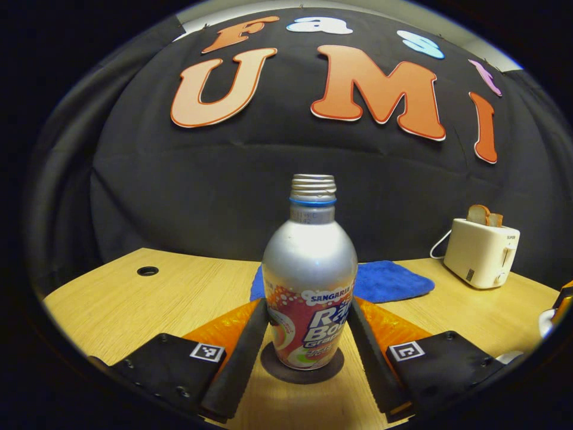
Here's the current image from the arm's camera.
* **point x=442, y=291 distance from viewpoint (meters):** 0.263
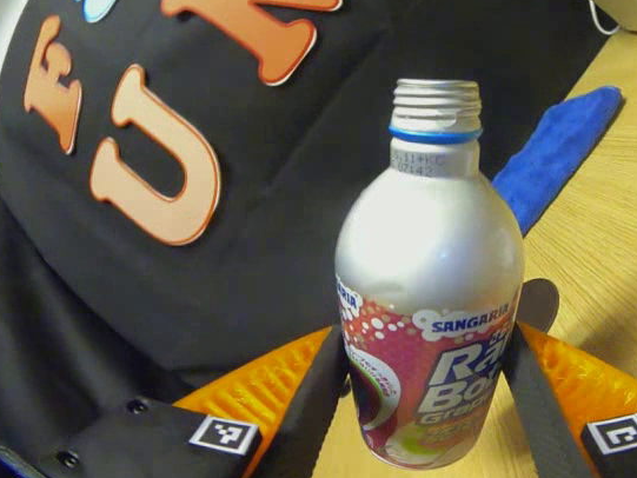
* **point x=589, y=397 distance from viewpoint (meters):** 0.078
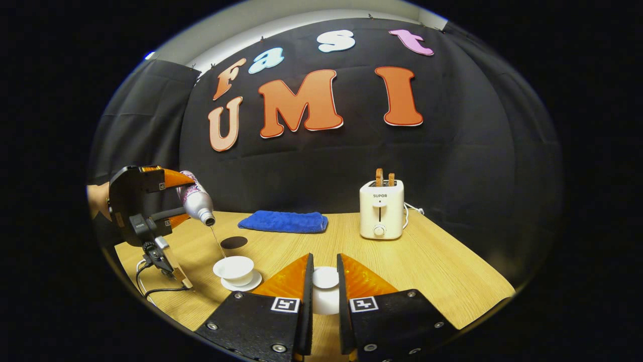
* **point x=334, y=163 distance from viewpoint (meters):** 0.572
